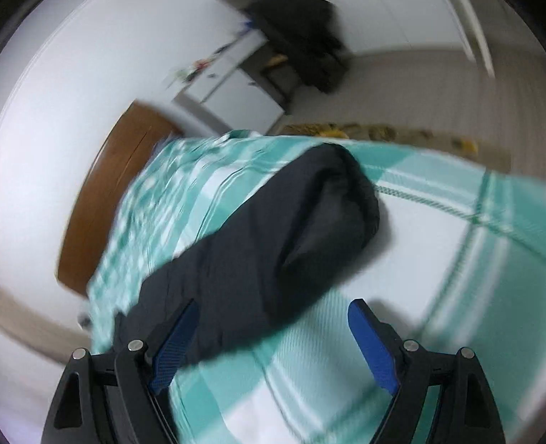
Q1. The point at (99, 293) closer than 3 ft to the lens?
A1. No.

Q2. Please identify which of the point at (127, 221) and the point at (353, 267) is nearest the camera.
A2. The point at (353, 267).

Q3. camera to the point at (298, 321) distance pls
A3. 0.5 ft.

